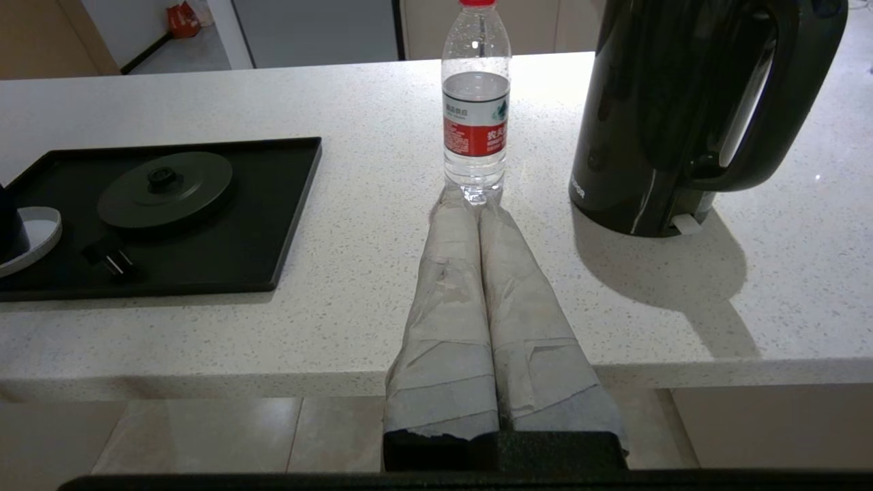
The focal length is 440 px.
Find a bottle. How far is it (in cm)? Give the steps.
Pixel: (477, 53)
Edges: (442, 100), (508, 102)
Size in pixels = √((508 - 442)² + (102 - 100)²) = 66 px
Physical size ≈ 5.8 cm
Distance = focal length · physical size / size in pixels = 440 · 5.8 / 66 = 38.7 cm
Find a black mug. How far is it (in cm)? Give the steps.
Pixel: (707, 76)
Edges: (588, 88), (798, 129)
Size in pixels = √((798 - 588)² + (129 - 88)²) = 214 px
Physical size ≈ 15.4 cm
Distance = focal length · physical size / size in pixels = 440 · 15.4 / 214 = 31.7 cm
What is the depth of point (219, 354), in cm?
34.4
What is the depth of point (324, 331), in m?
0.353
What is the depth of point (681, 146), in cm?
33.5
